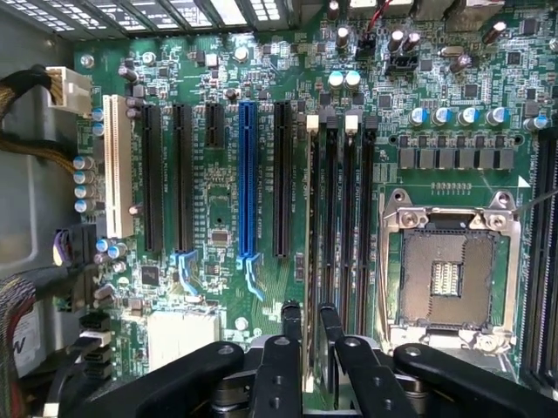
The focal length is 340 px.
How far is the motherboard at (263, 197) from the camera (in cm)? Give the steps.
Physical size ≈ 26.9 cm
Edge pixels: (77, 201), (534, 193)
Size in pixels = sqrt((534 - 77)^2 + (201 - 193)^2) = 457 px
Depth = focal length * physical size / size in pixels = 340 * 26.9 / 457 = 20.0 cm
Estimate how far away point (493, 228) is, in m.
0.187
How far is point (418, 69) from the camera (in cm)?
19.0
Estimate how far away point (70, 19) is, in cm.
18.9
